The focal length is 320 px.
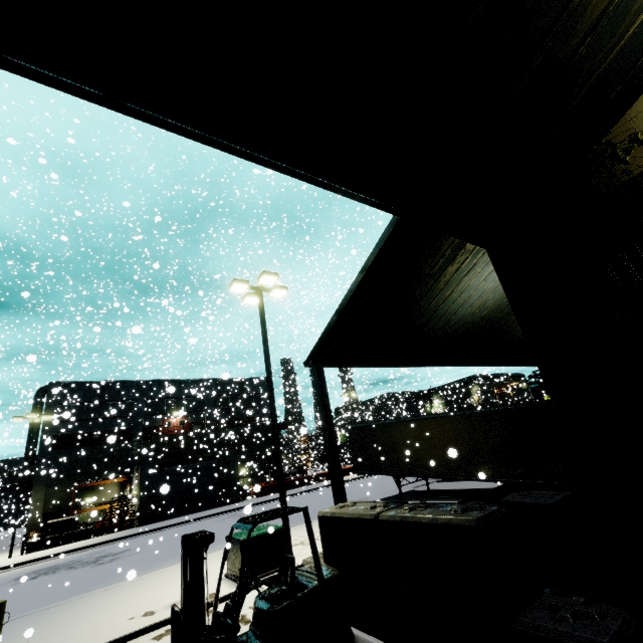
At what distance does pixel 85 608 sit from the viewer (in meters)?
9.19

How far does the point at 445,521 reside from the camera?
4.50 m

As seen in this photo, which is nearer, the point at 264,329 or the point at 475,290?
the point at 475,290

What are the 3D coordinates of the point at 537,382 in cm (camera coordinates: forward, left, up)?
(5450, -3653, -1030)

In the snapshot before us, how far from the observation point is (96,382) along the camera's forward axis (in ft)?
120

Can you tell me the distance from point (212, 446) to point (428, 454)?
32.4 metres

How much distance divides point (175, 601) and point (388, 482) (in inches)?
883

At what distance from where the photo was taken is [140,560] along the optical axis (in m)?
15.5

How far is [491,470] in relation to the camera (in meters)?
12.9

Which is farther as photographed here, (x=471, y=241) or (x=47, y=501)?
(x=47, y=501)

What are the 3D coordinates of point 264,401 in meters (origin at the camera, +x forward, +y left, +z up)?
(46.34, 8.18, -11.51)

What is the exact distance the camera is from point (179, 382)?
41.3 m

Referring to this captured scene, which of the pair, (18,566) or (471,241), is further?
(18,566)

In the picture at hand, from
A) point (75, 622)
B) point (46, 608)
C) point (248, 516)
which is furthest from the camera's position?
point (46, 608)

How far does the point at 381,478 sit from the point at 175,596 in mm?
26480

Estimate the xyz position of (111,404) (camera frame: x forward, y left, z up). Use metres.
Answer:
(36.53, 23.92, -9.42)

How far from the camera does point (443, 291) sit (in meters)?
9.32

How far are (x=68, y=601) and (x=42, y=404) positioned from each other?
1440 inches

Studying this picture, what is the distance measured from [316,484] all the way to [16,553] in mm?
25524

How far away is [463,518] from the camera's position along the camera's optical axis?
4324mm

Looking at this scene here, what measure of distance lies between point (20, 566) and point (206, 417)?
21.8 meters

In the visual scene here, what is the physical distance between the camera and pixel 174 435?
117ft

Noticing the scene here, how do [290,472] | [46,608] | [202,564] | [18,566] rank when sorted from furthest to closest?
[290,472]
[18,566]
[46,608]
[202,564]
